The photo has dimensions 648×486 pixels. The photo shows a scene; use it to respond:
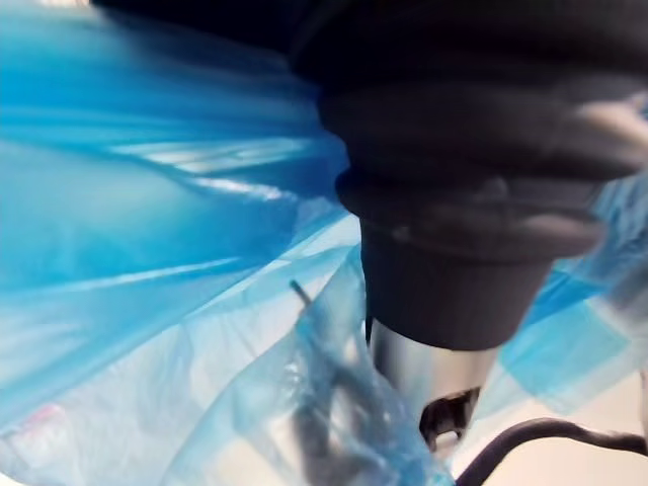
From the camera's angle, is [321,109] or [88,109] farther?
[88,109]

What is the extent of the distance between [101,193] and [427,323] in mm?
140

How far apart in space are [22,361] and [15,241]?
0.155 ft

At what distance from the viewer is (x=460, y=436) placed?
0.091 metres

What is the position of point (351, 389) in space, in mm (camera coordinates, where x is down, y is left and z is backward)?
(45, -7, -100)

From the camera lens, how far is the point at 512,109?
0.069 metres

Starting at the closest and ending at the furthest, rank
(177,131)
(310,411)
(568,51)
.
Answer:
(568,51) → (310,411) → (177,131)

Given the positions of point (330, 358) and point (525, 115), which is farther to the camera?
point (330, 358)

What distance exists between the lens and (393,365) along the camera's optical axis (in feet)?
0.280

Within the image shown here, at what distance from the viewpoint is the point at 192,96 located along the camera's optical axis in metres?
0.127

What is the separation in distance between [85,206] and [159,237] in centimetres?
3.0

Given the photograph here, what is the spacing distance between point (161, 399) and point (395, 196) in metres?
0.142

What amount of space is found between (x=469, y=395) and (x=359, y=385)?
32mm

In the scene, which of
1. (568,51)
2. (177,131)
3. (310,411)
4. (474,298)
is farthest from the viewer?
(177,131)

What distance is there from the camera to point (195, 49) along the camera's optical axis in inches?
4.53

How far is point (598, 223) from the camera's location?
0.201 ft

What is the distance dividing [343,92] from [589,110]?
4.4cm

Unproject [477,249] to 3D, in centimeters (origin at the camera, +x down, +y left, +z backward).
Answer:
(-0.1, -2.8, -5.8)

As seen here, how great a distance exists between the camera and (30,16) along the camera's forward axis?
103 millimetres

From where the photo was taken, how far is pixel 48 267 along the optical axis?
0.124 m

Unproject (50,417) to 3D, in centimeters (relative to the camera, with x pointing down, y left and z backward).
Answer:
(6.6, 11.3, -12.2)

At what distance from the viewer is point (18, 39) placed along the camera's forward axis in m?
0.105

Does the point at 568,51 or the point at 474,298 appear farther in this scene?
the point at 474,298
